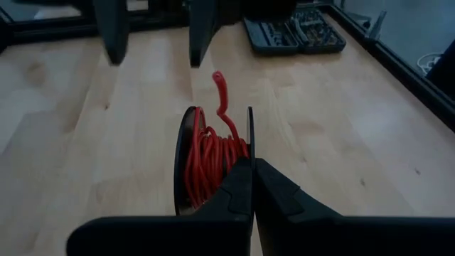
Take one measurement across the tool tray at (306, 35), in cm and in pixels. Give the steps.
Real size: about 17.5 cm
Edge pixels: (248, 32), (334, 29)
Size in pixels = sqrt((334 - 248)^2 + (32 - 29)^2) = 86 px
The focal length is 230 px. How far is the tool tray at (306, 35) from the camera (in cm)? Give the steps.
Distance = focal length * real size / size in pixels = 230 * 17.5 / 86 = 46.8 cm
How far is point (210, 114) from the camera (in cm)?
33.9
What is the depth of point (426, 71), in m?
1.655
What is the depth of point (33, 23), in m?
0.498
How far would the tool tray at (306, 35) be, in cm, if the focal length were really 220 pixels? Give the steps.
Distance = focal length * real size / size in pixels = 220 * 17.5 / 86 = 44.8 cm
